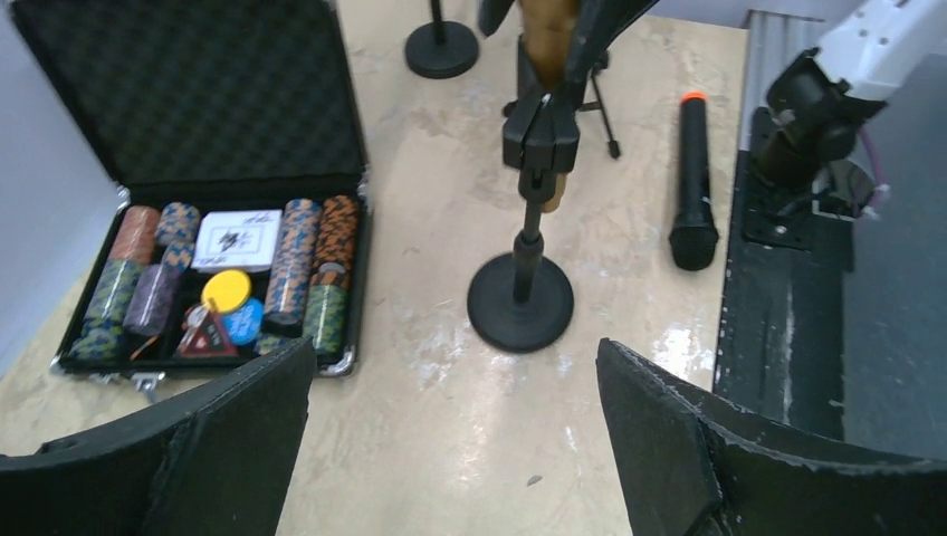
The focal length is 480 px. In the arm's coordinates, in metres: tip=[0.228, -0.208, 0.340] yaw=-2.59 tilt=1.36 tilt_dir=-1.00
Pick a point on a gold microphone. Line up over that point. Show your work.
Gold microphone: at (547, 39)
Where the gripper would land: (501, 478)
Gap right in the image: about 0.040 m
Gap up in the image: about 0.157 m
Image right, in the arm's axes = (cos(yaw), sin(yaw)) = (cos(-2.59), sin(-2.59)) = (-0.852, -0.524)
Image up, in the arm's axes = (-sin(yaw), cos(yaw)) = (0.524, -0.852)
Move = gap right * image right + gap up * image up = 0.040 * (-0.852, -0.524) + 0.157 * (0.524, -0.852) = (0.048, -0.155) m
Goal = tip + move = (0.228, -0.208) + (0.048, -0.155) = (0.276, -0.363) m
Distance to move = sqrt(0.048^2 + (-0.155)^2) = 0.162 m
Lined up already (within 0.02 m)? 0.162 >= 0.02, so no
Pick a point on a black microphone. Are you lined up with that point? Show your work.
Black microphone: at (695, 237)
Where the gripper would land: (501, 478)
Gap right in the image: about 0.204 m
Gap up in the image: about 0.219 m
Image right, in the arm's axes = (cos(yaw), sin(yaw)) = (cos(-2.59), sin(-2.59)) = (-0.852, -0.524)
Image up, in the arm's axes = (-sin(yaw), cos(yaw)) = (0.524, -0.852)
Move = gap right * image right + gap up * image up = 0.204 * (-0.852, -0.524) + 0.219 * (0.524, -0.852) = (-0.059, -0.293) m
Goal = tip + move = (0.228, -0.208) + (-0.059, -0.293) = (0.169, -0.501) m
Distance to move = sqrt((-0.059)^2 + (-0.293)^2) = 0.299 m
Lined up (within 0.02 m)? 0.299 >= 0.02, so no
